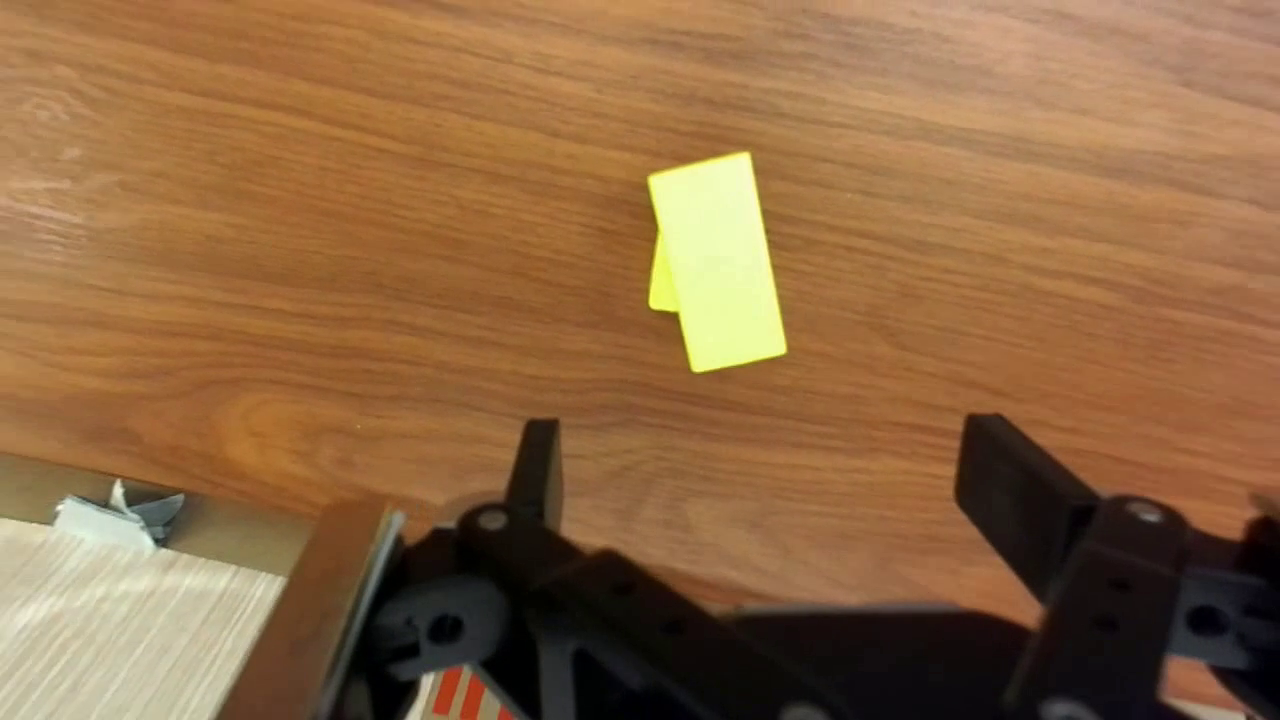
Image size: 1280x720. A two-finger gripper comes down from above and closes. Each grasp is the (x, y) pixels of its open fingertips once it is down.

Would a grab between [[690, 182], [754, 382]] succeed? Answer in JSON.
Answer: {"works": false, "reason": "finger_hits_object"}

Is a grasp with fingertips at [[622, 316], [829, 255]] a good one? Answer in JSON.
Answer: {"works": true}

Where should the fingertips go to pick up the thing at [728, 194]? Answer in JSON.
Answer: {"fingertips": [[638, 268], [794, 232]]}

